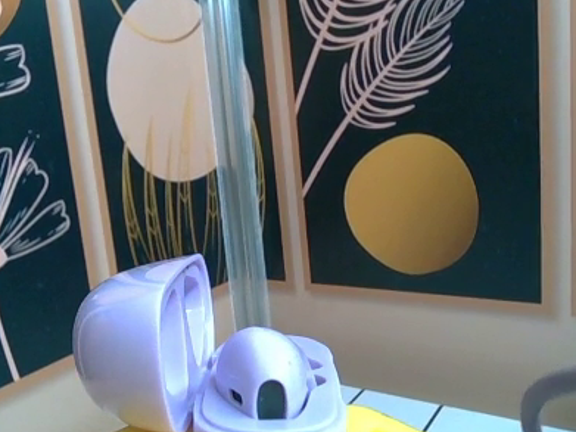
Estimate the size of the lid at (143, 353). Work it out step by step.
True size: about 2.3 cm
Edge pixels: (143, 266), (143, 428)
Apparent size = 428 - 266 = 162 px
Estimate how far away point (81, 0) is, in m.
0.648
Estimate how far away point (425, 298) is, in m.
0.753
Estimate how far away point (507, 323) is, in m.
0.699
